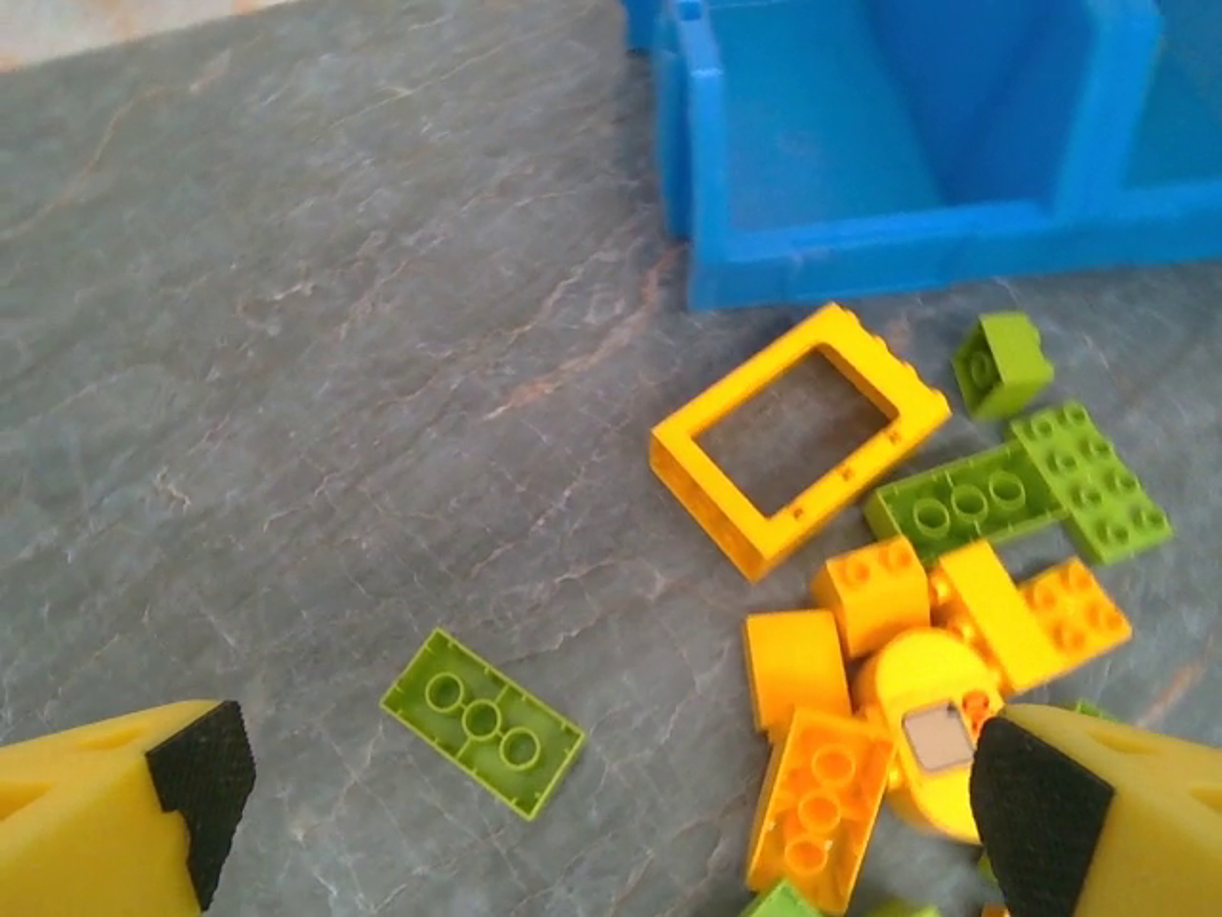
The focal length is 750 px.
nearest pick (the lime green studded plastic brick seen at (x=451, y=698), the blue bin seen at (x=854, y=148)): The lime green studded plastic brick.
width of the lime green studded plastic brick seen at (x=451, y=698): 0.032 meters.
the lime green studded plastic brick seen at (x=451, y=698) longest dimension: 0.063 meters.
